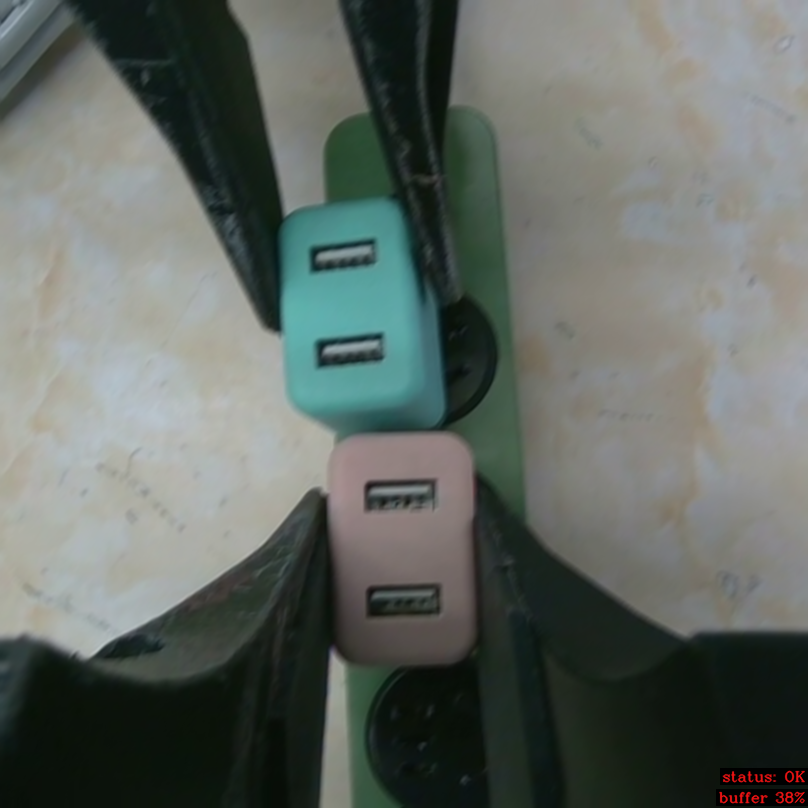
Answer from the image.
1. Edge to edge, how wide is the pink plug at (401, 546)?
25 mm
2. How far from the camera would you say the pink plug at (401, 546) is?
125 mm
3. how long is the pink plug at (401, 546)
39 mm
